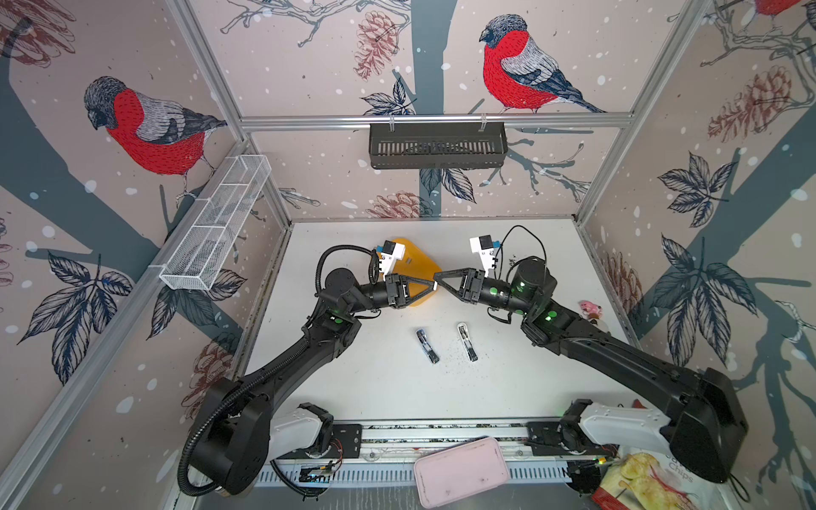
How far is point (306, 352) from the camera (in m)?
0.53
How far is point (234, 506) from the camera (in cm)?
101.0
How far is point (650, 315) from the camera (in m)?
0.90
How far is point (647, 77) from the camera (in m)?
0.86
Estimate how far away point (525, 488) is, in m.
0.69
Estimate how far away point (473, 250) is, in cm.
65.7
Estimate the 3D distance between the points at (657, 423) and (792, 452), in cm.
31.4
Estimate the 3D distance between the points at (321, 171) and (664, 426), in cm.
110.7
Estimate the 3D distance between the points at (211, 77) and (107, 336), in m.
0.68
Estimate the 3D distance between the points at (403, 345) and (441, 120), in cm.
70.0
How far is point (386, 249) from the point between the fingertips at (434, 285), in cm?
13.3
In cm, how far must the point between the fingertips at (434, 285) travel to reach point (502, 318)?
15.4
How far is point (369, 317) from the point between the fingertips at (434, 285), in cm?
15.5
